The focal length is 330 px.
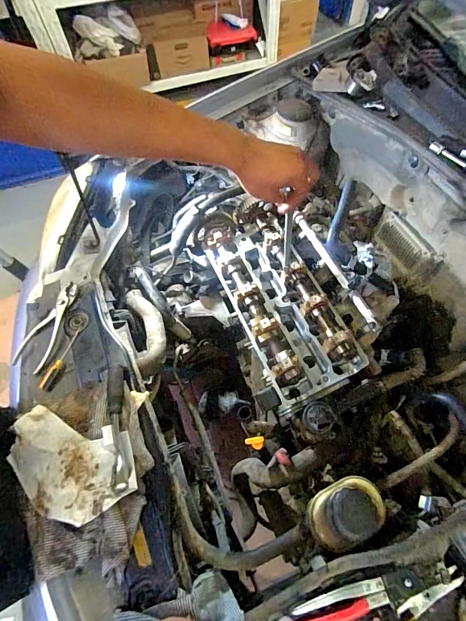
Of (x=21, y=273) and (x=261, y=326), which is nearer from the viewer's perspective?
(x=261, y=326)

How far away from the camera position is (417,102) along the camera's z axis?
74.2 cm

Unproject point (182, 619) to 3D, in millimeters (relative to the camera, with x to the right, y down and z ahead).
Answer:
(-65, 409, 449)

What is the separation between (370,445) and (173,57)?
271.3 centimetres

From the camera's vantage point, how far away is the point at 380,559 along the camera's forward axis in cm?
43.9

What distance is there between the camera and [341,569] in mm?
450

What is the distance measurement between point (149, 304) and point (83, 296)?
0.15m

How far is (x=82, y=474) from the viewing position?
54.3 centimetres

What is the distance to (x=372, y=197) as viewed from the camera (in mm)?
938

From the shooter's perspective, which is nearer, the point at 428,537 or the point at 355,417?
the point at 428,537

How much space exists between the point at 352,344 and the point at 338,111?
608 mm

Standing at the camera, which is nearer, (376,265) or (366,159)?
(376,265)

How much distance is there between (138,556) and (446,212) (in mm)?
847

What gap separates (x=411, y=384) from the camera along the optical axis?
688 millimetres

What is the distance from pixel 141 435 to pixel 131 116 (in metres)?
0.46

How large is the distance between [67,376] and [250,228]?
517 mm

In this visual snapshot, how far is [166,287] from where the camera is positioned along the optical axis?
97.6cm

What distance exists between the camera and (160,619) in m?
0.46

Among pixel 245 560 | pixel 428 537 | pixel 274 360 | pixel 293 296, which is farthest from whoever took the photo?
pixel 293 296

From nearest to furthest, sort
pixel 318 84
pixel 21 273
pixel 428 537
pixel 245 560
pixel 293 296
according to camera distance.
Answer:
pixel 428 537
pixel 245 560
pixel 293 296
pixel 318 84
pixel 21 273

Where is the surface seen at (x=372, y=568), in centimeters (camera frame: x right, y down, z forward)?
(18.9, 34.8, 44.1)

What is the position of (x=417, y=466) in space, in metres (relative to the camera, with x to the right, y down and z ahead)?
(0.337, 0.283, 0.587)

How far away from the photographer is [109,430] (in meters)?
0.57
